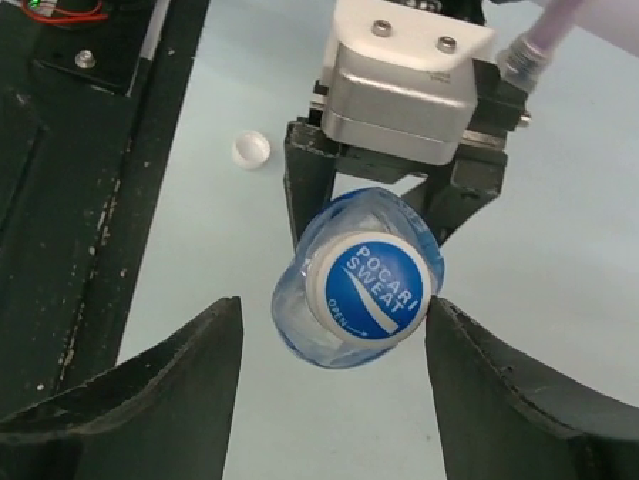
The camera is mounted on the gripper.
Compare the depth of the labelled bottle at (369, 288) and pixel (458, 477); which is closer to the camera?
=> pixel (458, 477)
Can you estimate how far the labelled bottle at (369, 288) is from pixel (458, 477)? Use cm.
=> 4.5
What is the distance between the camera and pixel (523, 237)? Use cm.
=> 57.2
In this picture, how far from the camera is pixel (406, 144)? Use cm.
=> 16.9
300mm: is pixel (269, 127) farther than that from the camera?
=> yes
